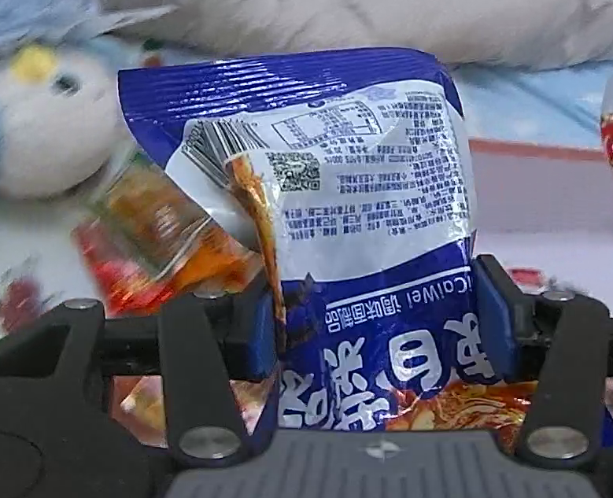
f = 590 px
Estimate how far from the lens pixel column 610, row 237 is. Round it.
60 centimetres
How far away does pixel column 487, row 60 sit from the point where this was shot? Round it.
71 centimetres
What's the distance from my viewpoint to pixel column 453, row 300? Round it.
14 centimetres
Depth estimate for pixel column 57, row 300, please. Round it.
41 centimetres
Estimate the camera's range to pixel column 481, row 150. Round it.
47 centimetres
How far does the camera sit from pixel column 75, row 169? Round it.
42 centimetres
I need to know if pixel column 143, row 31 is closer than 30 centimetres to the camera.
Nope
